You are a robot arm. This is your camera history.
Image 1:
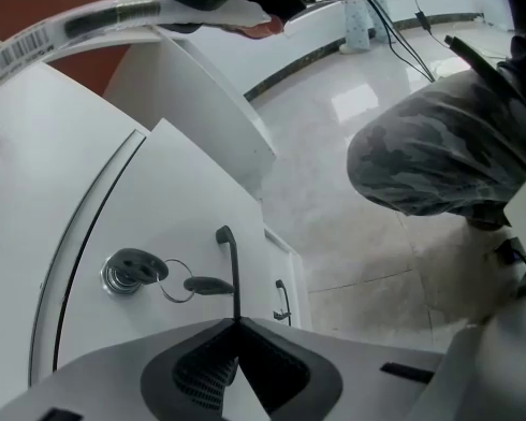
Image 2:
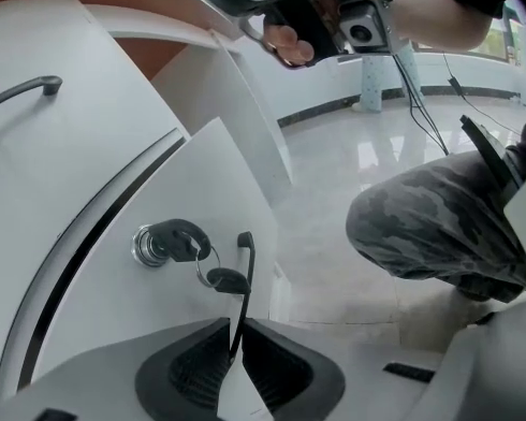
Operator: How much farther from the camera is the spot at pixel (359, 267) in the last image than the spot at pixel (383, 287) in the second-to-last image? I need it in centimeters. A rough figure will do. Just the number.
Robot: 11
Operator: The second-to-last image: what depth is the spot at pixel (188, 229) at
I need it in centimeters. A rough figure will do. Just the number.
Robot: 15
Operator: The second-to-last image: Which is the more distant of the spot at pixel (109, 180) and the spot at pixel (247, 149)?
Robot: spot at pixel (247, 149)
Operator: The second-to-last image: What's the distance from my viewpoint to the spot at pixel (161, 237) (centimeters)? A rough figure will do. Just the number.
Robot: 12
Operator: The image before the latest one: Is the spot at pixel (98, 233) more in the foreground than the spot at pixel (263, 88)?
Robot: Yes.
